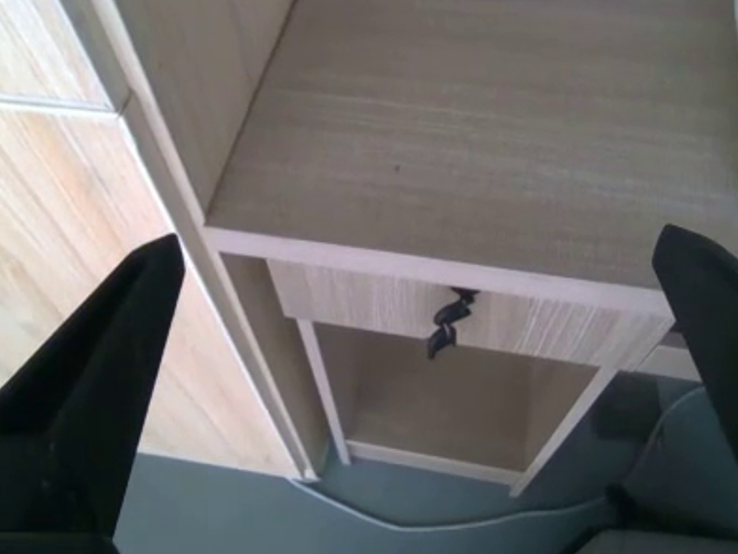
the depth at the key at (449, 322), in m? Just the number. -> 0.432
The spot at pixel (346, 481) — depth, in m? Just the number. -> 1.028
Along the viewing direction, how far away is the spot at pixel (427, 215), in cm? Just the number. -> 40.8
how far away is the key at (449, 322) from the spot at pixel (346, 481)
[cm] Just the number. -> 68.2
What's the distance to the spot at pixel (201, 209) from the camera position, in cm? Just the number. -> 40.4
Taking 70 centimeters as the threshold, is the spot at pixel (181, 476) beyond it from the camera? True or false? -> true
